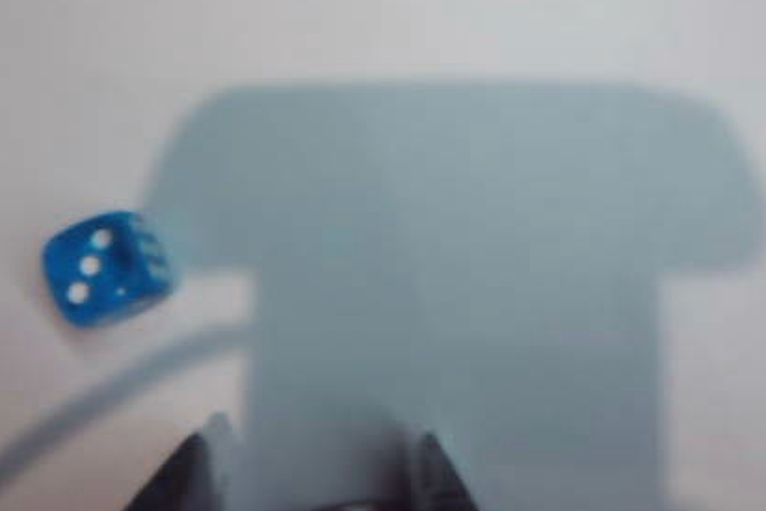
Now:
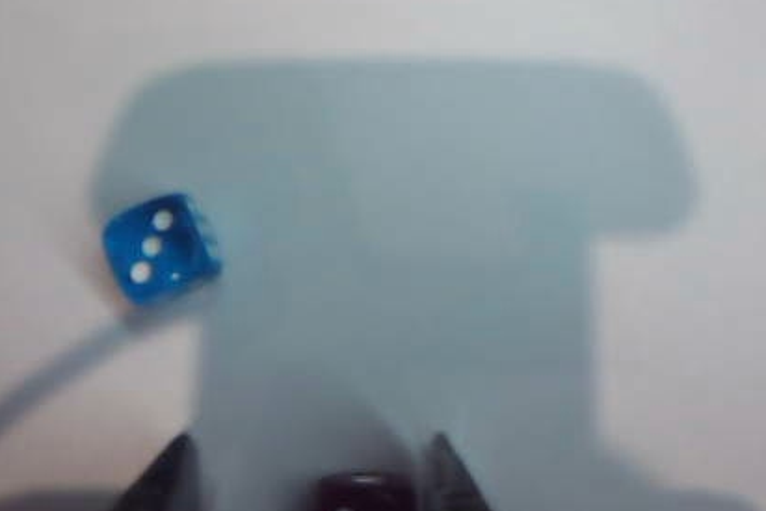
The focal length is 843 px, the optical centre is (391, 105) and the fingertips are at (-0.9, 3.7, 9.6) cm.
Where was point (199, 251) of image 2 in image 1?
[140, 271]
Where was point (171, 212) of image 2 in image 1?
[111, 231]
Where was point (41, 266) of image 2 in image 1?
out of view
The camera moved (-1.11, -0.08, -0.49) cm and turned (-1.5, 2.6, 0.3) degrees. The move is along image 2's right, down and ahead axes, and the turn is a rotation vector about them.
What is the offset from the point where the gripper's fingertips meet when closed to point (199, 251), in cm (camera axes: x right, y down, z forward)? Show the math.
In image 1: (140, 271)
Lens distortion: small
Corrected for the turn = (140, 271) rotated by (1.5, -2.6, -0.3) degrees = (100, 252)
Shift in x = 100 − 199 = -99 px
Pixels from centre = 100 − 391 = -291 px
Depth = (focal length × move right − pixels from centre × move ahead) ÷ shift = (843 × (-1.11) − (-291) × (-0.49)) ÷ (-99) = (-935.73 − 142.59) ÷ (-99) = -1078.32 ÷ (-99) = 10.9 cm
Right of the camera = (x − centre x) × depth ÷ focal length = (199 − 391) × 10.9 ÷ 843 = -2.5 cm
Down from the camera = (y − centre y) × depth ÷ focal length = (251 − 105) × 10.9 ÷ 843 = 1.9 cm
Offset = (right, down, depth) − fingertips = (-2.5, 1.9, 10.9) − (-0.9, 3.7, 9.6) = (-1.6, -1.8, 1.3) cm
Between the fingers? no
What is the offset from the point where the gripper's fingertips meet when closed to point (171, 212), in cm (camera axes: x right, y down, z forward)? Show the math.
In image 1: (111, 231)
Lens distortion: small
Corrected for the turn = (111, 231) rotated by (1.5, -2.6, -0.3) degrees = (70, 212)
Shift in x = 70 − 171 = -101 px
Pixels from centre = 70 − 391 = -321 px
Depth = (focal length × move right − pixels from centre × move ahead) ÷ shift = (843 × (-1.11) − (-321) × (-0.49)) ÷ (-101) = (-935.73 − 157.29) ÷ (-101) = -1093.02 ÷ (-101) = 10.8 cm
Right of the camera = (x − centre x) × depth ÷ focal length = (171 − 391) × 10.8 ÷ 843 = -2.8 cm
Down from the camera = (y − centre y) × depth ÷ focal length = (212 − 105) × 10.8 ÷ 843 = 1.4 cm
Offset = (right, down, depth) − fingertips = (-2.8, 1.4, 10.8) − (-0.9, 3.7, 9.6) = (-1.9, -2.3, 1.2) cm
Between the fingers? no
